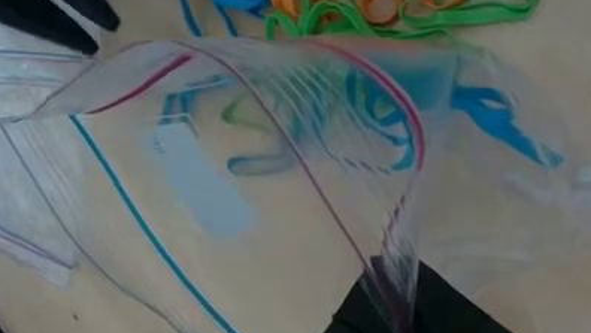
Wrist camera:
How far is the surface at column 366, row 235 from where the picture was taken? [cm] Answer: 28.3 centimeters
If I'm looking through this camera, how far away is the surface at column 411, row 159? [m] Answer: 0.263 meters
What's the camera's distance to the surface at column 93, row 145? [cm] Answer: 38.3 centimeters
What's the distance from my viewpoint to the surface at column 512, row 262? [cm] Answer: 24.4 centimeters
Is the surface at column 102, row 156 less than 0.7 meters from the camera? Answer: yes
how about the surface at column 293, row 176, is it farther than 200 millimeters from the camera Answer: yes
